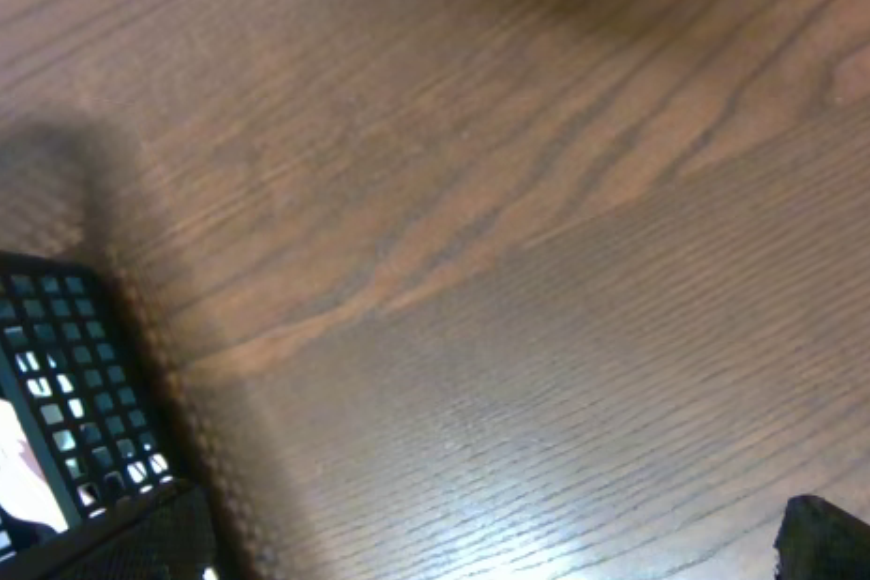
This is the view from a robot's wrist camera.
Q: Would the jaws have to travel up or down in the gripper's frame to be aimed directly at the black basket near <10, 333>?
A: Down
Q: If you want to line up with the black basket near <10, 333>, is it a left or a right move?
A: Left
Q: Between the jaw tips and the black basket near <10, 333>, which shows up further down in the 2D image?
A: The jaw tips
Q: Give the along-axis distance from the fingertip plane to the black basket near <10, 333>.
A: About 151 millimetres
